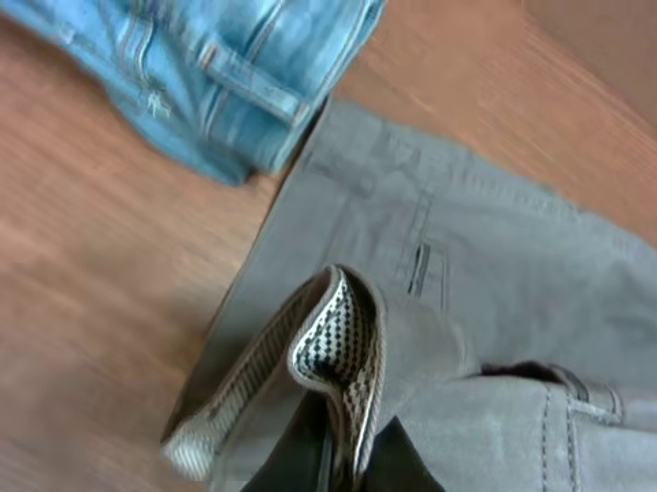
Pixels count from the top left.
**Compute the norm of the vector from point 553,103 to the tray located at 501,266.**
Not in frame.

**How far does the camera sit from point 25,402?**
0.201 m.

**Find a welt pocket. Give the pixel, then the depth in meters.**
426,267, 0.286 m

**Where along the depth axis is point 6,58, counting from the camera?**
0.231 m.

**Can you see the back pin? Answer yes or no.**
No.

